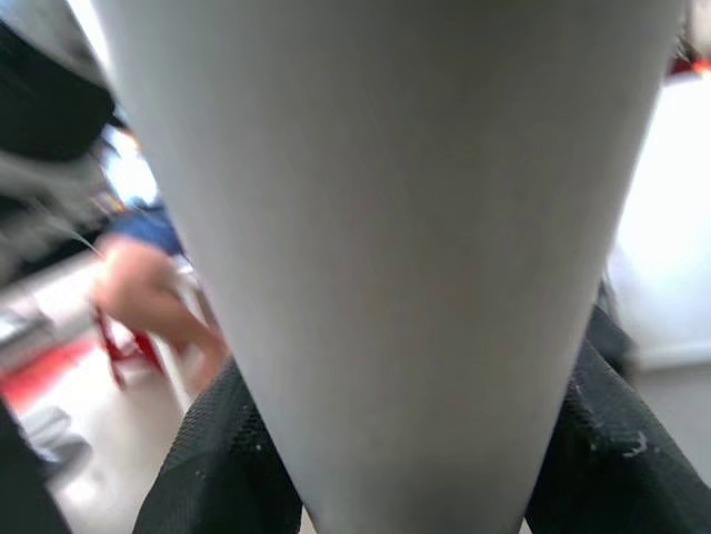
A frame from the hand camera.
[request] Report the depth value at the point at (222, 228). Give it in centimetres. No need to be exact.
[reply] Approximately 5 centimetres.
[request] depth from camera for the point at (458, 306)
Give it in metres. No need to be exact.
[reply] It's 0.05 metres away.
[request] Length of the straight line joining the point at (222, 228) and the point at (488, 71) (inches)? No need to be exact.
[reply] ~1 inch
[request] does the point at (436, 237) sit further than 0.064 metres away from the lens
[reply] No.
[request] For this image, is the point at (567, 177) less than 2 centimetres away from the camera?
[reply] No.
